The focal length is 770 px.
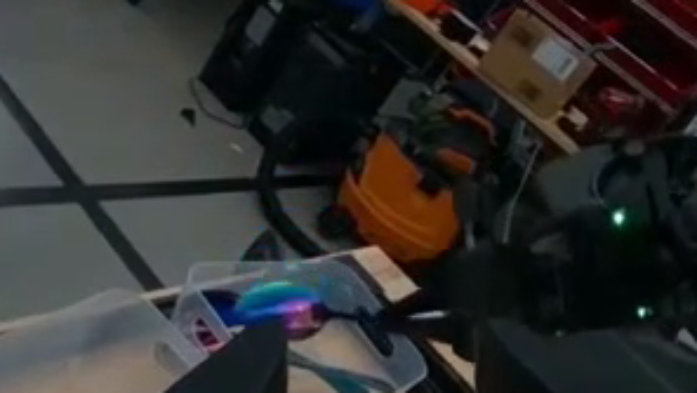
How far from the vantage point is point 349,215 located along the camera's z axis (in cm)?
291.4

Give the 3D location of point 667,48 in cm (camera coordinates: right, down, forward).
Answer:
(166.8, -77.4, 406.4)

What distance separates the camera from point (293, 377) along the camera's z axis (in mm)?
665

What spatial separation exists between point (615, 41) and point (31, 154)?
3.02m

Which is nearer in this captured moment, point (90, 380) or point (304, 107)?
point (90, 380)

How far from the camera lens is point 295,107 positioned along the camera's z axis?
3080mm

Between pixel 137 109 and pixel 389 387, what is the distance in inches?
92.16

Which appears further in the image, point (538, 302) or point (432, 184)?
point (432, 184)

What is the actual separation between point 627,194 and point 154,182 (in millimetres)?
2151

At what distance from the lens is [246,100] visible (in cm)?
324.6

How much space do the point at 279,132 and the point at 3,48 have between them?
40.96 inches

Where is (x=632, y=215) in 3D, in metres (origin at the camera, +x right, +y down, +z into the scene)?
(0.175, 0.012, 0.476)

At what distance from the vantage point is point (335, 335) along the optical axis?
750 mm

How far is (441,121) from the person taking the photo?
278.6cm

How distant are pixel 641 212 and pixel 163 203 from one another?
2.08 m

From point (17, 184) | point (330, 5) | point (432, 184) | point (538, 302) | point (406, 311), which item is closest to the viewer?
point (538, 302)

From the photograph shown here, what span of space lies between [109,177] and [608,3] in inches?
118.41

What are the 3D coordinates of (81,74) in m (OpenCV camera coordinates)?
(-0.976, -0.446, 2.767)

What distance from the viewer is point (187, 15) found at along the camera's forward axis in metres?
3.82

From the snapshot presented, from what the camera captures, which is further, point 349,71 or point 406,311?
point 349,71

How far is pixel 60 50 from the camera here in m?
2.82

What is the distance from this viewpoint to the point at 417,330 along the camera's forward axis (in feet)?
1.93

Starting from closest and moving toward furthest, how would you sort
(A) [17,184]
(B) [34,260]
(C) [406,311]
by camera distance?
(C) [406,311], (B) [34,260], (A) [17,184]
